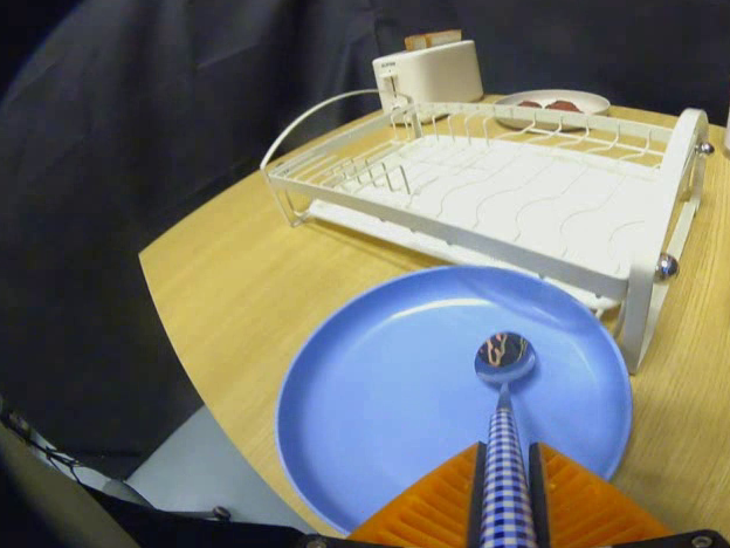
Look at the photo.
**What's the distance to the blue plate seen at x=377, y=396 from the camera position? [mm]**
Approximately 213 mm

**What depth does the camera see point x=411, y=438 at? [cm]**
Approximately 18.7 cm

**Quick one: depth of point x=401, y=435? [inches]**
Approximately 7.5 in

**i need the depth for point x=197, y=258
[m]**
Approximately 0.484 m

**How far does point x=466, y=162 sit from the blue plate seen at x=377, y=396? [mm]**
Approximately 329 mm

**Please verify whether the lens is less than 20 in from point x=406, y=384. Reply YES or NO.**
YES

